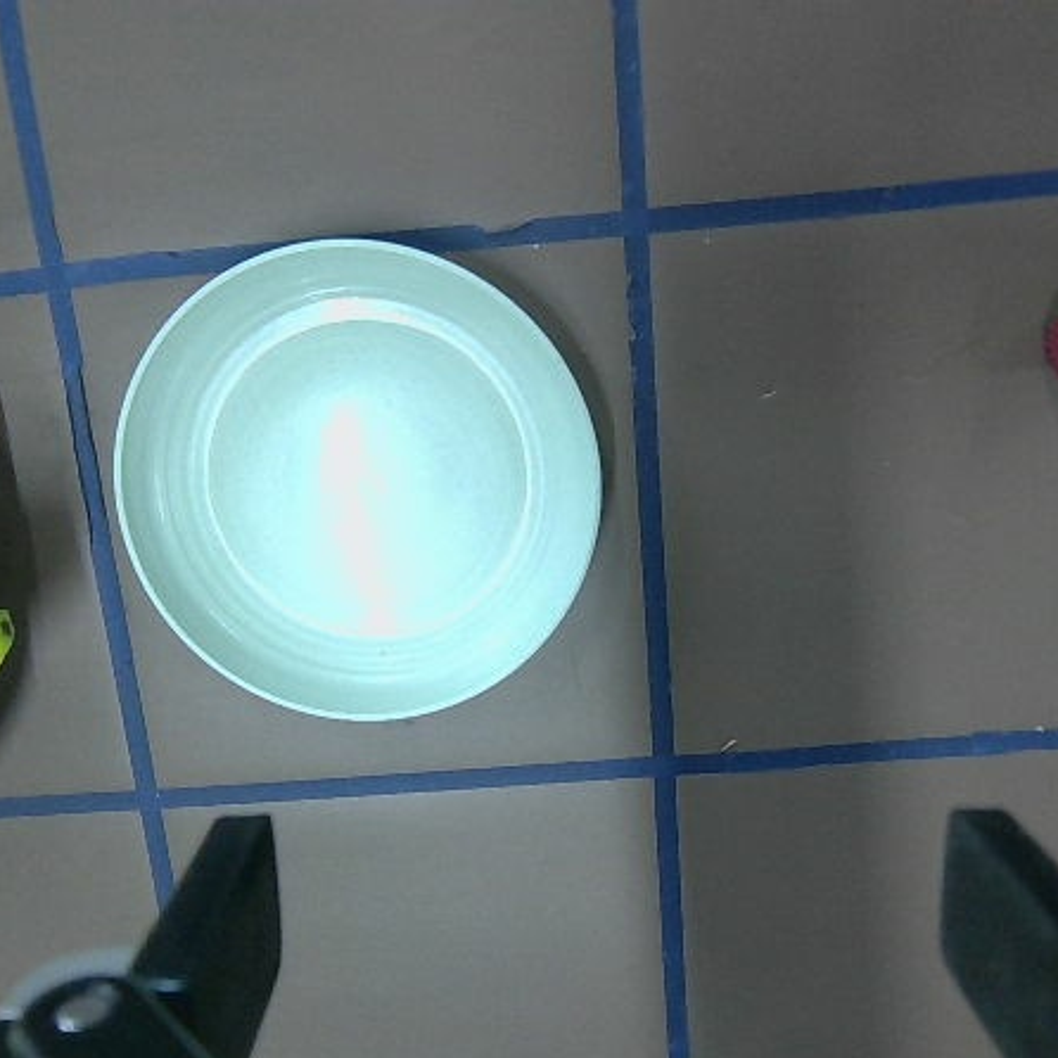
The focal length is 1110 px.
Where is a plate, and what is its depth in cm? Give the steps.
Pixel: (359, 456)
Endpoints: (136, 370), (576, 589)
Size in the image = √((576 − 136)² + (589 − 370)²) = 491 px
True size ≈ 19.6 cm
Distance from the camera = focal length × true size ÷ size in the image = 1110 × 19.6 ÷ 491 = 44.3 cm
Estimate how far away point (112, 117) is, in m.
0.438
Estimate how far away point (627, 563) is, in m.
0.478
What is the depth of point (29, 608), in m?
0.491
